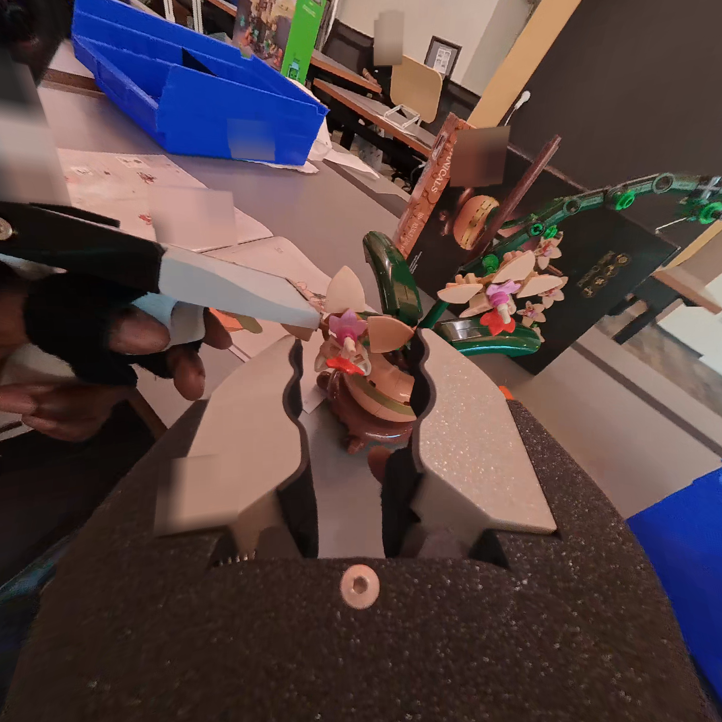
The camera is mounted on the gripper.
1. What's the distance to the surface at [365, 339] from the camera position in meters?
0.137 metres
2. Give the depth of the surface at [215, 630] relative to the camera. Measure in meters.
0.045 metres
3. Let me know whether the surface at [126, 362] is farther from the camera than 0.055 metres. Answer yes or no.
yes
